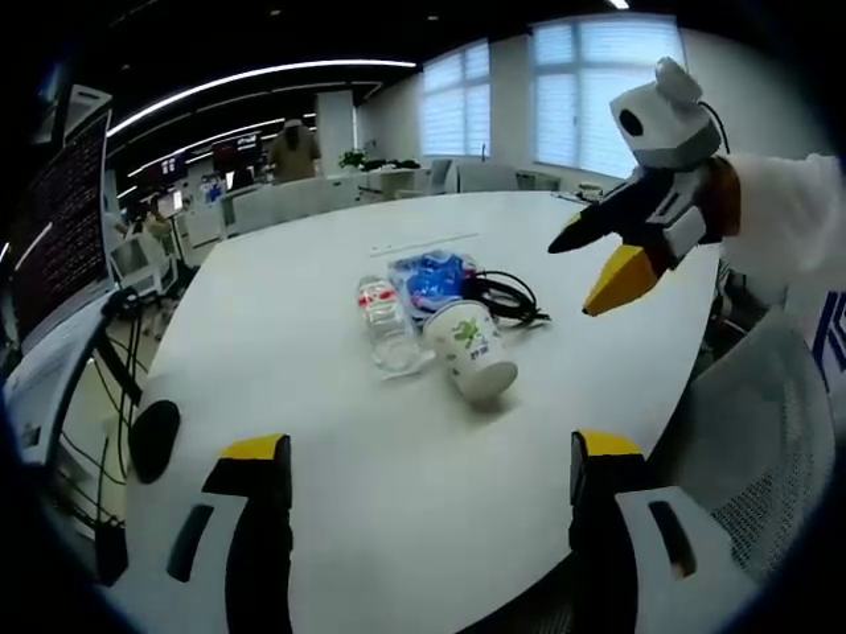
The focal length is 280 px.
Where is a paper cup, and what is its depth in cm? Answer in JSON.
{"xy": [463, 336], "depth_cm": 24.7}
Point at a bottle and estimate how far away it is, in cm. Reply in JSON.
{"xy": [398, 355], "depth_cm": 30.9}
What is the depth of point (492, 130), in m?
2.821
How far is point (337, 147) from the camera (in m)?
4.888
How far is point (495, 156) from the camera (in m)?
2.968
